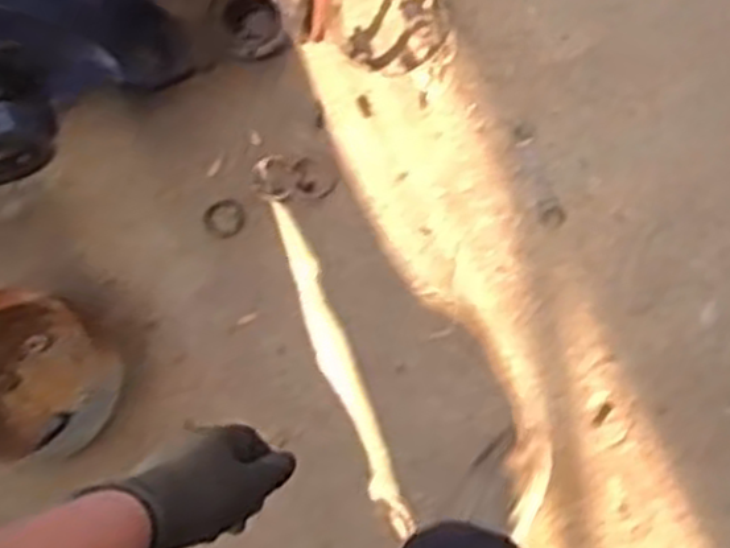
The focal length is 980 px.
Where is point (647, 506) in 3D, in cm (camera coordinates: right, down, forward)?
(41.9, 34.8, 143.3)

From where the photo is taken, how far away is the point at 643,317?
1474mm

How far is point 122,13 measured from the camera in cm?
171.9

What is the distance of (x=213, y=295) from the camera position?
5.395 feet

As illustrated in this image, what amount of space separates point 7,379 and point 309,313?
441mm

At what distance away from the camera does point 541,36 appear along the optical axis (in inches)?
62.69

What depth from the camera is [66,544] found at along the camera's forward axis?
0.65 meters

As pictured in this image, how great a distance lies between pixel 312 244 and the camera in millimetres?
1622

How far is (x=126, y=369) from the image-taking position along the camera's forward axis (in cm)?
163.5

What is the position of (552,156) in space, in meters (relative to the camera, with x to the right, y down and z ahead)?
(0.298, -0.187, 1.544)

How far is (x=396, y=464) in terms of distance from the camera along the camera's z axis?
5.045 feet

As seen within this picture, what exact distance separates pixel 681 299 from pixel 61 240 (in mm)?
964

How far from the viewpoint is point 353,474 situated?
1549 mm

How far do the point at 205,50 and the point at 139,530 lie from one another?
3.795 feet

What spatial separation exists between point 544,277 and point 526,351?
4.65 inches

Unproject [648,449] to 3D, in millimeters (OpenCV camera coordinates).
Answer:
(424, 266, 1441)

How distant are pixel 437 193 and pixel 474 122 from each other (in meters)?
0.13

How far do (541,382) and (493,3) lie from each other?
0.63 meters
